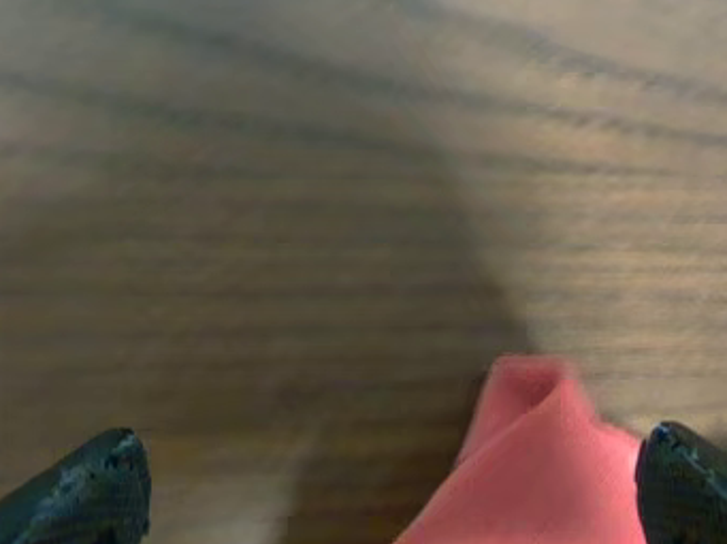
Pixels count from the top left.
to point at the red cloth seen at [525, 530] how must the gripper move in left right and up down
(Unit: mm) Number only. Count right and up as positive.
=> (26, -39)
Along the approach axis, how far is the red cloth seen at [525, 530] ahead of the jaws (mm)? Number only.
=> 21
